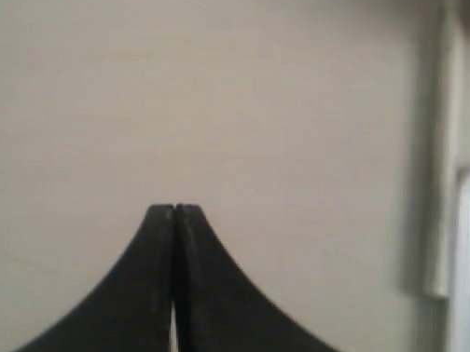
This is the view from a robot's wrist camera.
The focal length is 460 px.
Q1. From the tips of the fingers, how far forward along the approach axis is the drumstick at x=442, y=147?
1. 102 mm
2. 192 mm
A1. 2

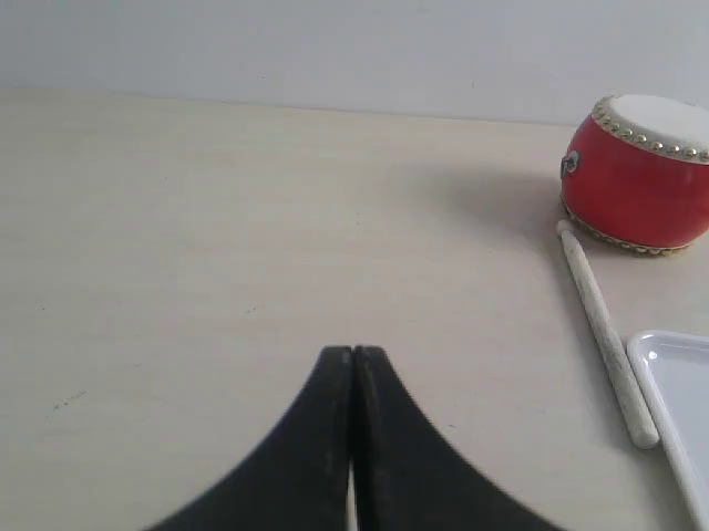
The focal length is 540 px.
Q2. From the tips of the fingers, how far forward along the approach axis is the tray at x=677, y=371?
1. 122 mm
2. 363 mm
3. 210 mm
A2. 3

